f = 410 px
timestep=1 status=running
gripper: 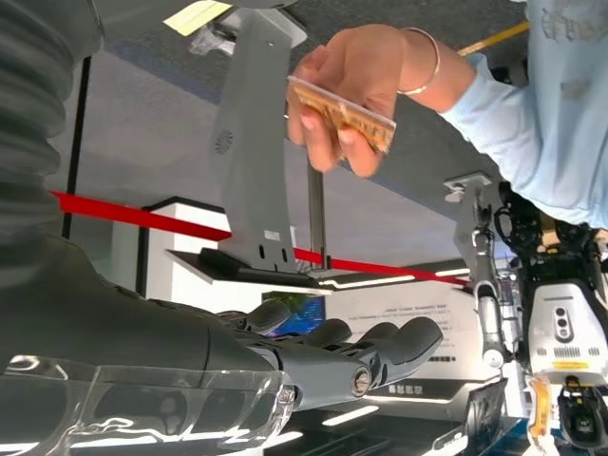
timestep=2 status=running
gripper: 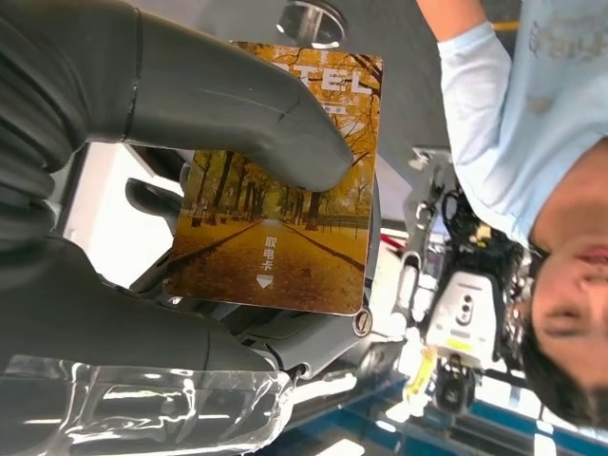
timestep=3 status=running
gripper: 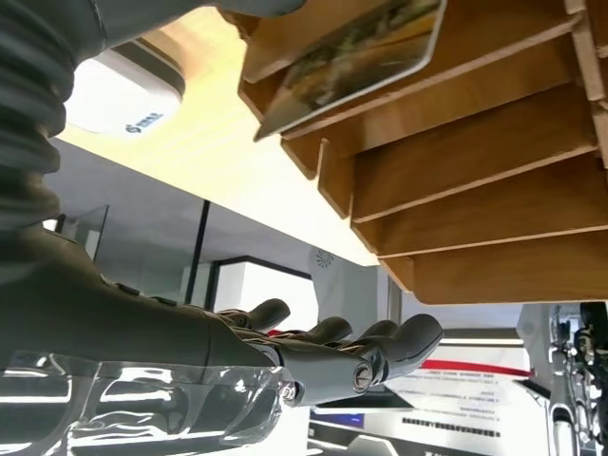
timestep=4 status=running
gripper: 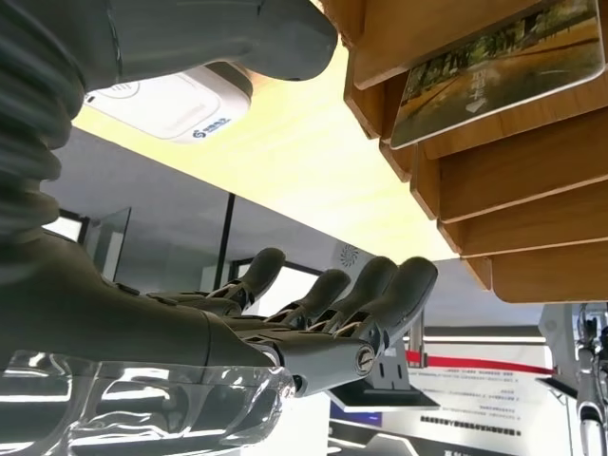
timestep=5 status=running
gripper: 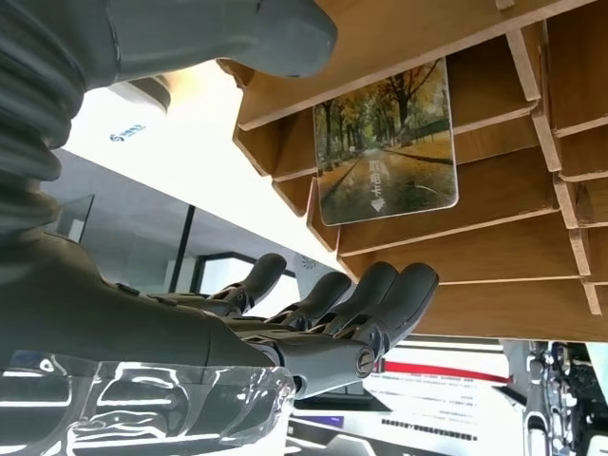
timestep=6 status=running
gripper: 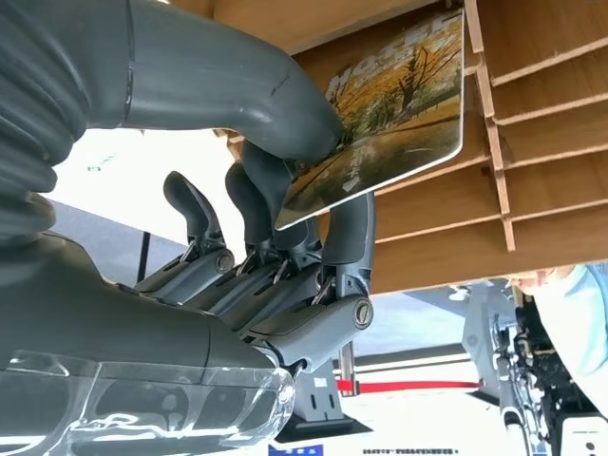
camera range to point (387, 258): 0.23 meters
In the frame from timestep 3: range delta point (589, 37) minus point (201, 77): -0.18 meters
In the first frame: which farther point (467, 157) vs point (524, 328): point (467, 157)
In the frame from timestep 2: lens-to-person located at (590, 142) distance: 0.54 meters
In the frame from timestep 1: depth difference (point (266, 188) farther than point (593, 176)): 0.89 meters
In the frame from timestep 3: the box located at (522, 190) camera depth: 0.16 meters
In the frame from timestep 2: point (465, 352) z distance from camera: 1.59 meters
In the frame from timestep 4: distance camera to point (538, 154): 0.16 meters
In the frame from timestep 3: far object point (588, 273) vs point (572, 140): point (588, 273)
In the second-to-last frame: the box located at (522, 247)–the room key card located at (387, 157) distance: 0.08 meters
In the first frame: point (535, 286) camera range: 1.55 meters
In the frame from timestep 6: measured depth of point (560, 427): 1.59 meters
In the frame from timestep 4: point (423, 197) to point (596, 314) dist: 2.12 meters
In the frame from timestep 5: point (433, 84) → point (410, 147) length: 0.02 meters
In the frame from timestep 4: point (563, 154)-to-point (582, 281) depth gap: 0.03 meters
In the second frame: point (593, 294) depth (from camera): 0.45 meters
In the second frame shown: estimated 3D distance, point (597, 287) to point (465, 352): 1.26 meters
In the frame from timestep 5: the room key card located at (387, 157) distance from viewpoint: 0.13 meters
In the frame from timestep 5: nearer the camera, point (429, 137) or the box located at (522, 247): point (429, 137)
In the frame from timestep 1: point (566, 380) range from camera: 1.43 meters
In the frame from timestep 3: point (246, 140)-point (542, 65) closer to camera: point (542, 65)
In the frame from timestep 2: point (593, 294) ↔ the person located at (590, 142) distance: 0.22 meters
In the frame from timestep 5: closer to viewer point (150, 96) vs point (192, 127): point (150, 96)
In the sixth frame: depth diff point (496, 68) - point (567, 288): -0.61 meters
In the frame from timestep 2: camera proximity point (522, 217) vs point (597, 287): point (597, 287)
